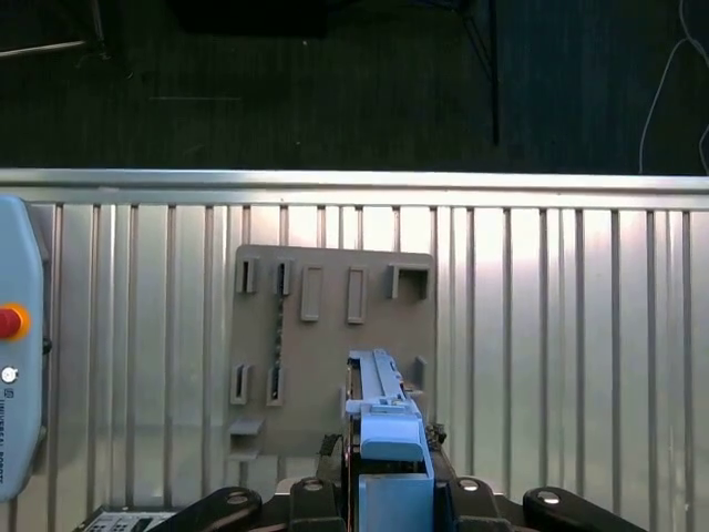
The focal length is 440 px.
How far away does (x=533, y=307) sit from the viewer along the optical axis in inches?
18.42

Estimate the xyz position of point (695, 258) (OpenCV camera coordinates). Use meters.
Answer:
(0.373, -0.015, 0.473)

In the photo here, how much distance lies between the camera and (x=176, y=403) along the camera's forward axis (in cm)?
45.5

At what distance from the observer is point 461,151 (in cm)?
128.8

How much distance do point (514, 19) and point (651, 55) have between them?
0.440 m

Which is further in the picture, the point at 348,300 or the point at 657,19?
the point at 657,19

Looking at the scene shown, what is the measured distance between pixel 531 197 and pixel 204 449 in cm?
43.6

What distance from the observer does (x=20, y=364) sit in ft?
1.346

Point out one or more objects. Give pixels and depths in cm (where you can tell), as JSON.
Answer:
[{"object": "grey fixture board", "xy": [322, 367], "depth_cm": 45.3}, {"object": "red button", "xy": [12, 324]}]

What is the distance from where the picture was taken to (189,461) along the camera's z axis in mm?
453

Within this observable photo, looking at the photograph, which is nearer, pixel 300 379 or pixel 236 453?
pixel 236 453

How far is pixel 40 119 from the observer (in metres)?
1.253

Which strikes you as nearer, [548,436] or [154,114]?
[548,436]

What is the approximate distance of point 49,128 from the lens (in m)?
1.255

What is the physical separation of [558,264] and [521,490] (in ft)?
0.802

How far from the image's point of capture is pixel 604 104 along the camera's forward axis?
1311mm

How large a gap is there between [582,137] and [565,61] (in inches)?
9.33

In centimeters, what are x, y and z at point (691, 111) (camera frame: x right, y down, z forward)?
(103.5, -49.1, 132.7)
